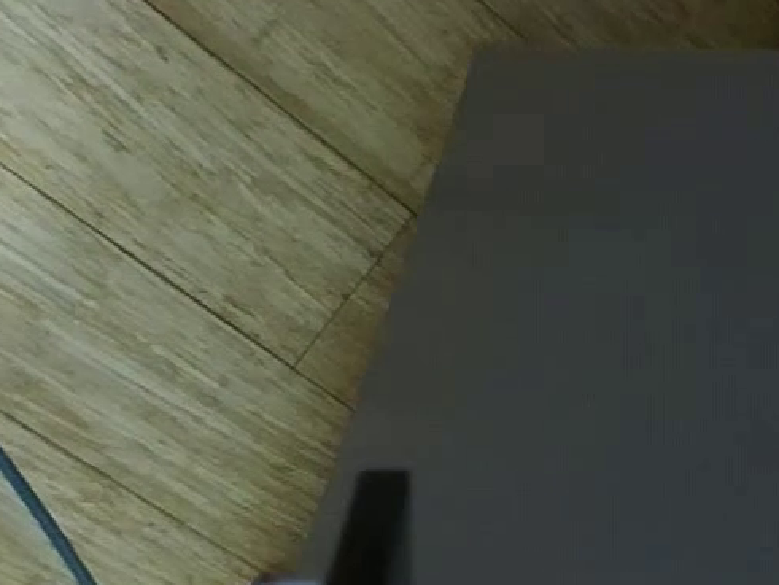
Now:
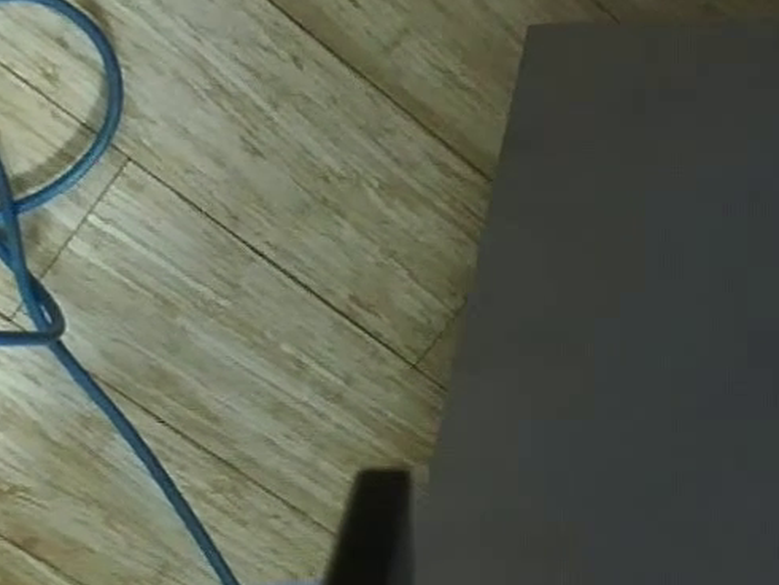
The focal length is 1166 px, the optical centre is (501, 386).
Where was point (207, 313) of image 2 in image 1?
[72, 315]
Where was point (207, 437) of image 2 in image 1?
[76, 444]
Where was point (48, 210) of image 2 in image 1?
out of view
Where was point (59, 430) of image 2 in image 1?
out of view
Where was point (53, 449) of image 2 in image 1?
out of view
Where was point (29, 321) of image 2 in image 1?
out of view
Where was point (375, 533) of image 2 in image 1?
on the gripper
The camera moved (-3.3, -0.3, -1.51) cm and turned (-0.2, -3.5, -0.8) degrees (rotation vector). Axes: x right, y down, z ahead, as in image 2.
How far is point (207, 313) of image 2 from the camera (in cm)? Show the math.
Same point in image 1: (72, 315)
Lens distortion: small
With the camera's turn undone = (72, 315) rotated by (0.2, 3.5, 0.8) degrees = (152, 307)
Shift in x = 152 − 207 = -55 px
Pixels from centre = 152 − 501 = -349 px
Depth = (focal length × move right − pixels from centre × move ahead) ÷ shift = (1166 × (-3.3) − (-349) × (-1.51)) ÷ (-55) = (-3847.8 − 526.99) ÷ (-55) = -4374.79 ÷ (-55) = 79.5 cm
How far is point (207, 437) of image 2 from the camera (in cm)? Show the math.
Same point in image 1: (76, 444)
Lens distortion: small
With the camera's turn undone = (76, 444) rotated by (0.2, 3.5, 0.8) degrees = (154, 433)
Shift in x = 154 − 207 = -53 px
Pixels from centre = 154 − 501 = -347 px
Depth = (focal length × move right − pixels from centre × move ahead) ÷ shift = (1166 × (-3.3) − (-347) × (-1.51)) ÷ (-53) = (-3847.8 − 523.97) ÷ (-53) = -4371.77 ÷ (-53) = 82.5 cm
